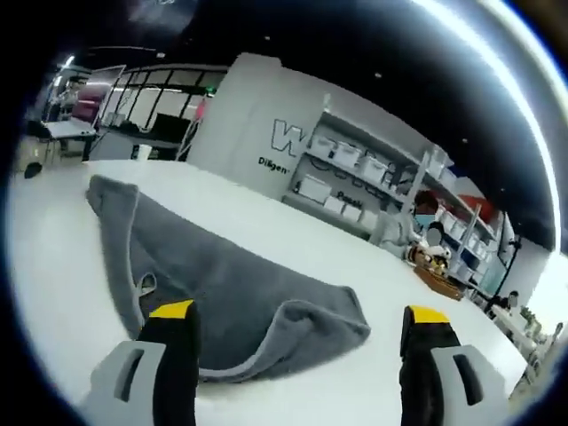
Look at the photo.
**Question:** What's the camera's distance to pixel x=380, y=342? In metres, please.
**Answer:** 0.275 metres.

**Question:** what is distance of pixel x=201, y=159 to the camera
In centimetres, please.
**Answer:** Close to 253.2 centimetres.

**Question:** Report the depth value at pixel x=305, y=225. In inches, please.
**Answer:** 34.1 inches, roughly.

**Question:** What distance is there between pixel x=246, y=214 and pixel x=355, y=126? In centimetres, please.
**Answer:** Around 192.8 centimetres, point to point.

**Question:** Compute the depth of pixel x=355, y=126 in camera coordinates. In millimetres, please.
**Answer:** Close to 1948 millimetres.

